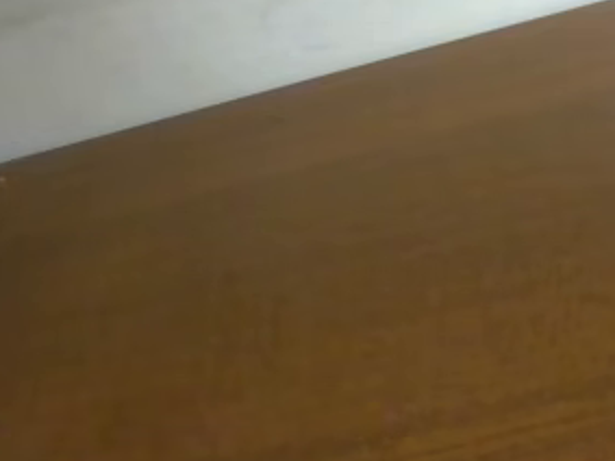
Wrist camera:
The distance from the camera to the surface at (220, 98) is 64.7 centimeters.
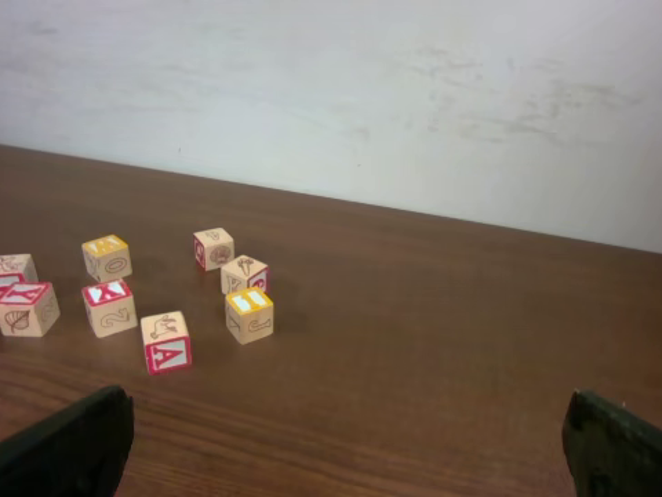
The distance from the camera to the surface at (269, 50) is 57.9 centimeters.
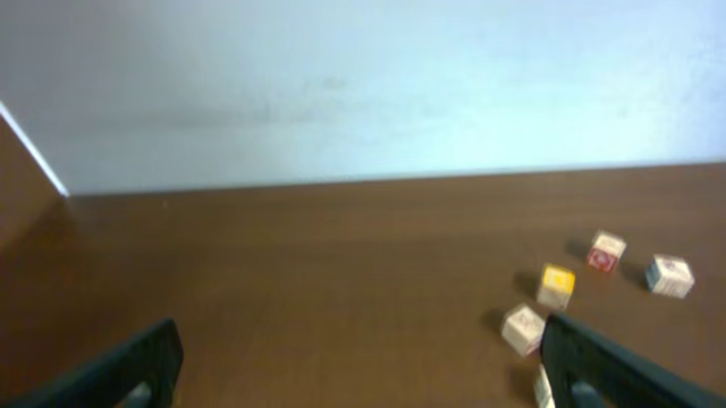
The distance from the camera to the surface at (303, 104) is 57.5 centimeters.
